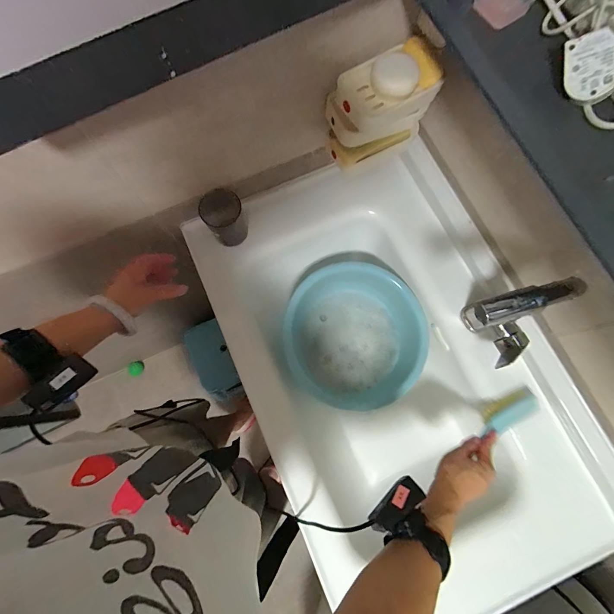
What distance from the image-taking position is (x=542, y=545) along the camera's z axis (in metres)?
0.541

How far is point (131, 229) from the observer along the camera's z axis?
0.604 meters

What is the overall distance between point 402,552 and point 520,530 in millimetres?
361

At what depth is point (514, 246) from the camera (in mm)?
533

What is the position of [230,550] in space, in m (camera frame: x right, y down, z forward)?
(-0.079, 0.252, 0.340)

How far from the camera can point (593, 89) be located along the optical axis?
0.289 m

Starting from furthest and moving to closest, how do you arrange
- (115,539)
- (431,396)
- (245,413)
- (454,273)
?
1. (245,413)
2. (431,396)
3. (454,273)
4. (115,539)

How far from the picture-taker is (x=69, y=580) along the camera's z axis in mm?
207

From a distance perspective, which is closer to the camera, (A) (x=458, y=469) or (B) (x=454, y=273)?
(A) (x=458, y=469)

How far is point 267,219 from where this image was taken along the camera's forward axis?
0.673 metres

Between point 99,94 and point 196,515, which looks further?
point 196,515

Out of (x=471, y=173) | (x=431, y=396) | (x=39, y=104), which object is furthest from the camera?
(x=431, y=396)

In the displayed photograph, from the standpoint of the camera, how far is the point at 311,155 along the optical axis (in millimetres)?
635

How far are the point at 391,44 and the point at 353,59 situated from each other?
0.201ft

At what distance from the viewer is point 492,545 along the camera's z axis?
1.865 ft

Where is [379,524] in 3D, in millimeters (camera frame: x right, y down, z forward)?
(84, 251, 379)

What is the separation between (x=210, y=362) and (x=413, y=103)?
2.939 feet

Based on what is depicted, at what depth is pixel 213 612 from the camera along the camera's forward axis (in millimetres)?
250

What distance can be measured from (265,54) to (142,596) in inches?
21.32

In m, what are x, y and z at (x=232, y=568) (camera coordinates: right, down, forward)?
(-0.072, 0.252, 0.316)

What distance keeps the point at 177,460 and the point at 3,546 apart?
0.649 ft

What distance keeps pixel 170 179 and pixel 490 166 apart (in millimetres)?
506

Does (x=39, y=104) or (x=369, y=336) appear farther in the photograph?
(x=369, y=336)
